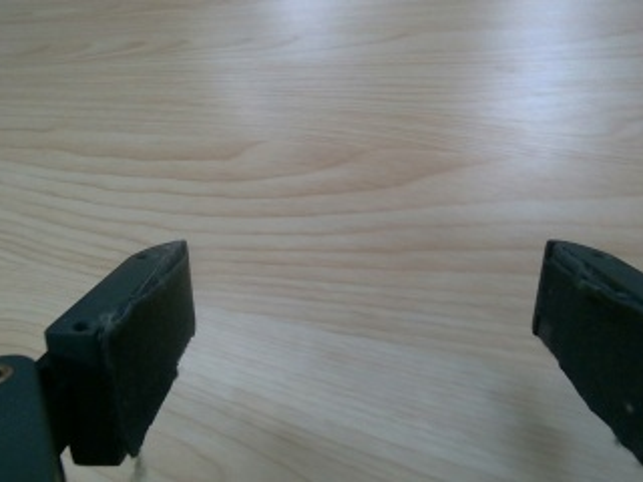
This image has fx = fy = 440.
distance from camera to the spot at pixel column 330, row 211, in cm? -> around 16.8 cm
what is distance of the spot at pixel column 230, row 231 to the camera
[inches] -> around 6.8 in
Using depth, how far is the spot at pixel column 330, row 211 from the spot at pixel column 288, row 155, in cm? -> around 4.2 cm
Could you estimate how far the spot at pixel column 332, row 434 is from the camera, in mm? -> around 117 mm
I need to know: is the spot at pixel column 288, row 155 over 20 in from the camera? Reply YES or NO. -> NO
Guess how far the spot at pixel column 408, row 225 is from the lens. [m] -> around 0.156 m
